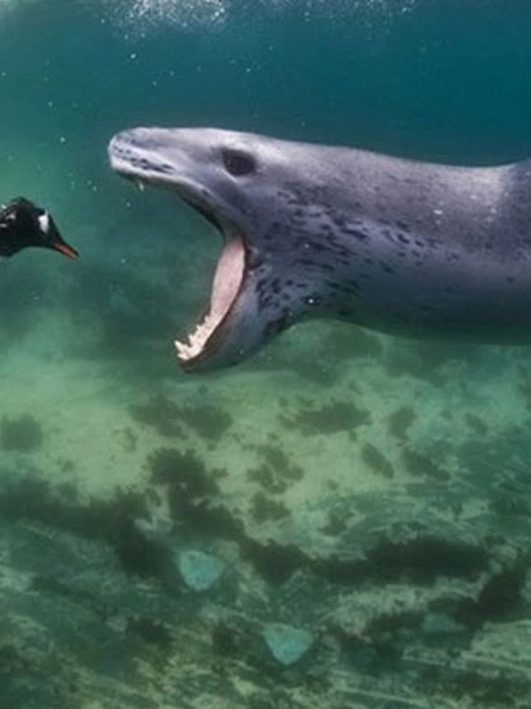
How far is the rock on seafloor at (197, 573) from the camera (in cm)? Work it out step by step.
Endpoints: (176, 566), (225, 566)
Actual span ≈ 31.7 cm
Apparent span = 225 - 176 = 49 px
Focal length ≈ 850 px
Depth = focal length * actual span / apparent span = 850 * 31.7 / 49 = 549.9 cm
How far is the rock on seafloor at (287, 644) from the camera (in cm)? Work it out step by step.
Endpoints: (262, 637), (314, 637)
Actual span ≈ 30.4 cm
Apparent span = 314 - 262 = 52 px
Depth = focal length * actual span / apparent span = 850 * 30.4 / 52 = 496.9 cm
